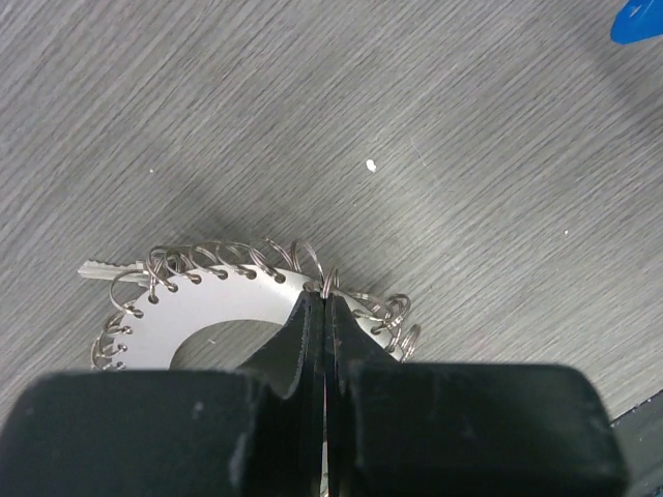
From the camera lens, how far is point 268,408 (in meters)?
0.04

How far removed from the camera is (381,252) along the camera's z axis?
7.43 inches

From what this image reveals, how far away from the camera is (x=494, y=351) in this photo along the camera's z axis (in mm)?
204

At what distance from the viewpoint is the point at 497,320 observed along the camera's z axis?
0.653ft

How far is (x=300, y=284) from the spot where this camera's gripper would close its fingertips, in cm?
2.2

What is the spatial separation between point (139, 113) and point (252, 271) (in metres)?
0.08

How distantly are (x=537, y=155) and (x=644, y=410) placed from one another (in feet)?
0.50

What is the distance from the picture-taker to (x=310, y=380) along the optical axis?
7.3cm

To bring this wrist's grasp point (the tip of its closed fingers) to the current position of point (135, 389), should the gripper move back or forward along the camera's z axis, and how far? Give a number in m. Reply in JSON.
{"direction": "back", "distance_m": 0.116}

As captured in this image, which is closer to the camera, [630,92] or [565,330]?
[630,92]

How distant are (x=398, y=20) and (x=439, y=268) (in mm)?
108

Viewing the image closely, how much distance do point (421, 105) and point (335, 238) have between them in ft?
0.22

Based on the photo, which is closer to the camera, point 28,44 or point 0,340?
point 28,44

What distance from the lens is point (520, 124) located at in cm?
17.4

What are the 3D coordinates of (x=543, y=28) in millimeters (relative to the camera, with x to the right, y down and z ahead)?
(86, -90, 163)

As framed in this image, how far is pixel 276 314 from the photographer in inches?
6.80

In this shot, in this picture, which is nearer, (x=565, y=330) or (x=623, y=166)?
(x=623, y=166)

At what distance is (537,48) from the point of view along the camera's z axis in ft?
0.54

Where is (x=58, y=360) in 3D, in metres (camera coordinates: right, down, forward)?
(-0.138, 0.055, 0.202)

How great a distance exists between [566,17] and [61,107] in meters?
0.21

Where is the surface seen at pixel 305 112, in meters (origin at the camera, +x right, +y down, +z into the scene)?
(-0.012, -0.058, 0.171)

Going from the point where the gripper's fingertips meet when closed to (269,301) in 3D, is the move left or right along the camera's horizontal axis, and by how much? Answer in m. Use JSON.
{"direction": "left", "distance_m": 0.023}

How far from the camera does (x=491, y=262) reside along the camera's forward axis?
191 millimetres

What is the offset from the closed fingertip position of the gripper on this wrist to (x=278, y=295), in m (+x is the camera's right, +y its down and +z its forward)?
(-0.019, 0.000, 0.019)

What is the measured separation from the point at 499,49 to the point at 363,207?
86mm
